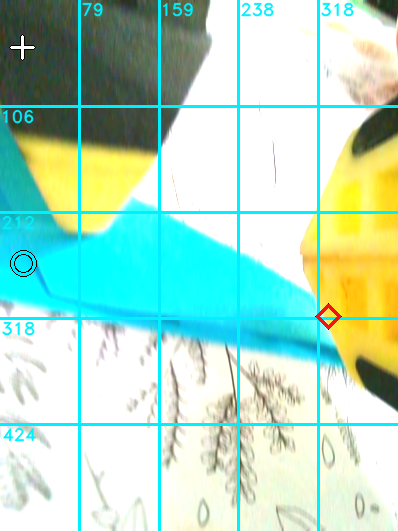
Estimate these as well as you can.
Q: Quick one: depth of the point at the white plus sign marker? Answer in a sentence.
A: Looking through the camera, the point at the white plus sign marker is about 6.9 centimeters away.
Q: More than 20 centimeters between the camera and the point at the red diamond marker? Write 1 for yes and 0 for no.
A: 0
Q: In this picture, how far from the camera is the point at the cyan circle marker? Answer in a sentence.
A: From the viewpoint of this photo, the point at the cyan circle marker is 10.6 centimeters away.
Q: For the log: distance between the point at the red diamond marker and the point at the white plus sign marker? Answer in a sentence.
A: The vector from the point at the red diamond marker to the point at the white plus sign marker has a length of 9.1 centimeters.
